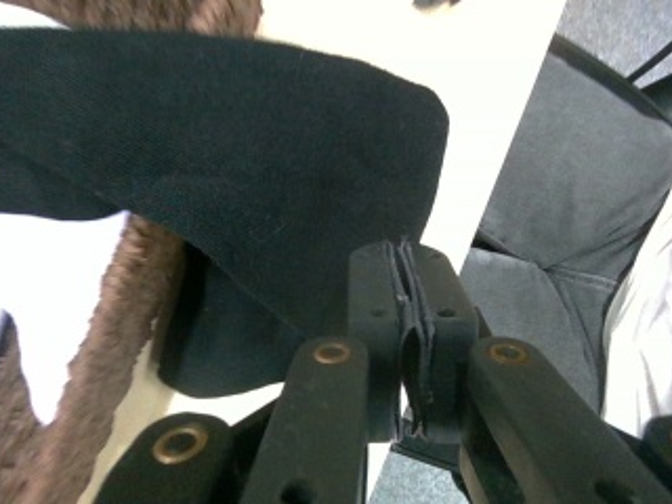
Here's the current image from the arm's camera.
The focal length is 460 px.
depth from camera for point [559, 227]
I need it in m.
Around 0.432 metres.
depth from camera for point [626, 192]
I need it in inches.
It's roughly 16.1 inches from the lens.
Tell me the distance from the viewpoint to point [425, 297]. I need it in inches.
Roughly 3.4 inches from the viewpoint.
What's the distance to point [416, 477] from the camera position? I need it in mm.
Depth: 1109 millimetres.
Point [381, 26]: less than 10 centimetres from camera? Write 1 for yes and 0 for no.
0
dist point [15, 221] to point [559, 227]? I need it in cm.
My estimate is 42.5 centimetres.
